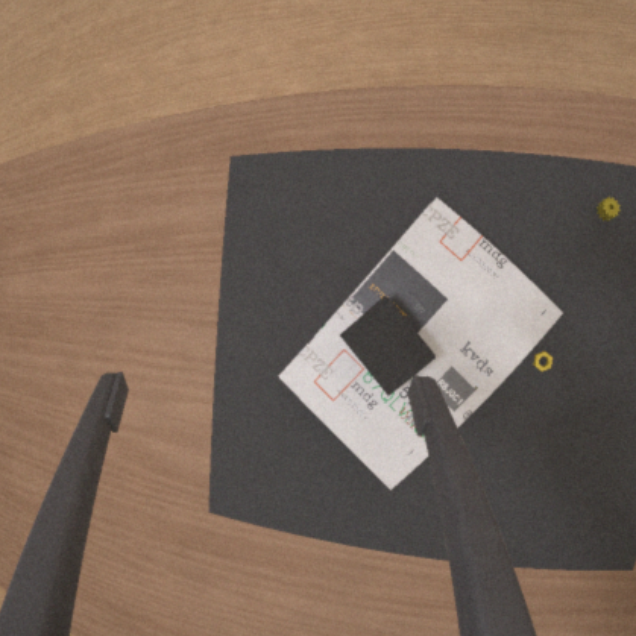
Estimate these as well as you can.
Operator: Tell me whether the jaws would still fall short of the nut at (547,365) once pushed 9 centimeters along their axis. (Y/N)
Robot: Y.
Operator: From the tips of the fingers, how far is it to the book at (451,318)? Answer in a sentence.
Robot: The book at (451,318) is 30.1 centimeters away.
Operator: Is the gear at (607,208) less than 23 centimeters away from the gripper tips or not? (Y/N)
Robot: N.
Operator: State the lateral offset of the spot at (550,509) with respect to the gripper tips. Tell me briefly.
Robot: 28.3 centimeters right, more or less.
